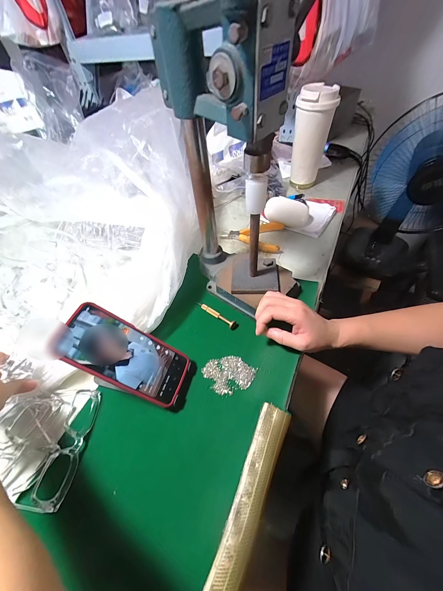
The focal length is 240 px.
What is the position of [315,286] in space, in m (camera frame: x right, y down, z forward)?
(0.174, -0.011, 0.455)

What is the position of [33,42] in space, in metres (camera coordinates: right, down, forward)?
(-0.560, -0.739, 0.782)

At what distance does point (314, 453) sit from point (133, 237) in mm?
578

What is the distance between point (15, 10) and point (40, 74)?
19.7 cm

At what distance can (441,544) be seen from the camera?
140mm

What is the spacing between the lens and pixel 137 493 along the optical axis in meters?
0.272

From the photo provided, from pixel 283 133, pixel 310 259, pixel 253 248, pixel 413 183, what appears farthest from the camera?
pixel 283 133

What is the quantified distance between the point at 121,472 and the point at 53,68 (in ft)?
3.327

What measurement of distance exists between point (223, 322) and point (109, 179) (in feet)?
1.038

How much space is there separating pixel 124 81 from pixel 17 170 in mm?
585

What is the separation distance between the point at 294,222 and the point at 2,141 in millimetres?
761

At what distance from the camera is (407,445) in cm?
20.4

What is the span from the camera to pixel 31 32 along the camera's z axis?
768mm

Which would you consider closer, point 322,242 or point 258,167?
point 258,167

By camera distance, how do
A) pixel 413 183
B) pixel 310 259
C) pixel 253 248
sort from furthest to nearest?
1. pixel 413 183
2. pixel 310 259
3. pixel 253 248

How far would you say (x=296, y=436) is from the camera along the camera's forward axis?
0.492 m

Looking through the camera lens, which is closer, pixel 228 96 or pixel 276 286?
pixel 228 96

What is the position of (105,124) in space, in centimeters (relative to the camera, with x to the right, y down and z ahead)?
(-22.9, -32.9, 50.7)

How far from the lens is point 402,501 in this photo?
17.1cm

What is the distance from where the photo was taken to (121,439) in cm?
31.5

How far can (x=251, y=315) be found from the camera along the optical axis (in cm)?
41.2

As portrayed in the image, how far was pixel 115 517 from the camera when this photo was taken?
0.256 meters

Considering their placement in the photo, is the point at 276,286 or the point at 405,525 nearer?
the point at 405,525
